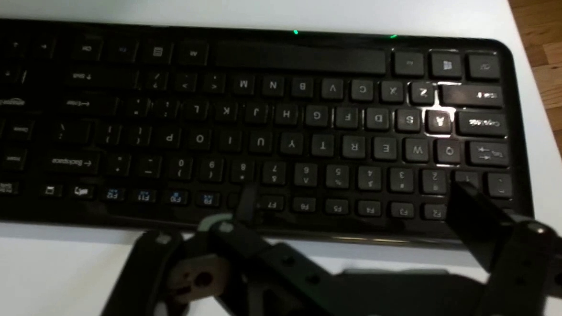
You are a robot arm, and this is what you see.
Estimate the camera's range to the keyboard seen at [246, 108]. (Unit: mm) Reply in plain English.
The camera is 221mm from the keyboard seen at [246, 108].
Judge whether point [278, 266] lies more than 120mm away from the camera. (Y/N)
N
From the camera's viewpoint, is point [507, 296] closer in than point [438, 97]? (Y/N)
Y
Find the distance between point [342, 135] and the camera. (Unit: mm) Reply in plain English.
Estimated at 217mm.
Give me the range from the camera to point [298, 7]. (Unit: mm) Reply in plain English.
It's 254mm away.
